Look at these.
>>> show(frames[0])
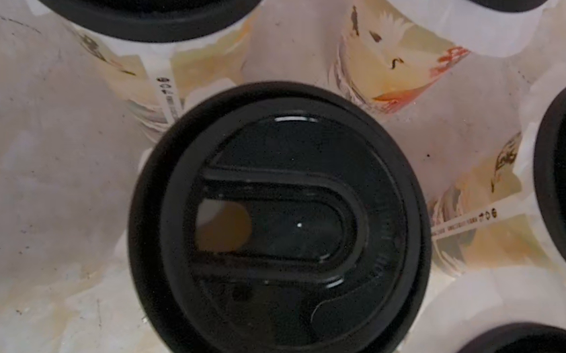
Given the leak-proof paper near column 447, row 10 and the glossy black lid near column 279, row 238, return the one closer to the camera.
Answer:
The glossy black lid
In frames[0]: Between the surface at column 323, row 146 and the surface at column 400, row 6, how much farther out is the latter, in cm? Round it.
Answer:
4 cm
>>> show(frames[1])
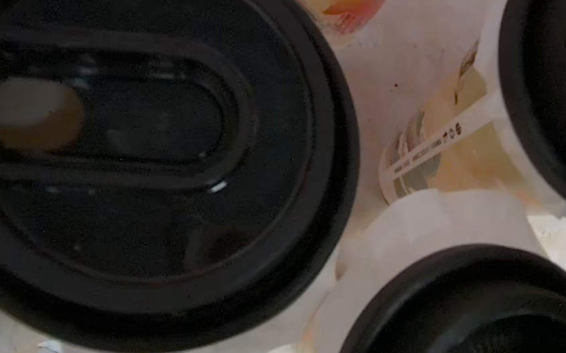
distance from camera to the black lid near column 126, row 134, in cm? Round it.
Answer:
10 cm
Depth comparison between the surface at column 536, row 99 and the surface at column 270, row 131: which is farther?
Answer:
The surface at column 536, row 99
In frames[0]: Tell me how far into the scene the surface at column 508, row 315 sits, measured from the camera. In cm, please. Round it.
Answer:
14 cm
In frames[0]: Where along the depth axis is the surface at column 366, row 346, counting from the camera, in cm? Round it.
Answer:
12 cm
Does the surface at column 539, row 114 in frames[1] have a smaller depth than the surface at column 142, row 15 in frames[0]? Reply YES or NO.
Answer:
YES
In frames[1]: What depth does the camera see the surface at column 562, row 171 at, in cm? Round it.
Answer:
12 cm
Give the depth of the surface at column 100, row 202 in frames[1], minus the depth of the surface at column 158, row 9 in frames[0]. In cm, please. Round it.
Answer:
-5 cm
